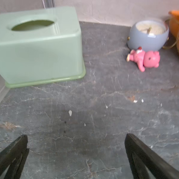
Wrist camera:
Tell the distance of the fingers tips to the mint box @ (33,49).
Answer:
About 0.155 metres.
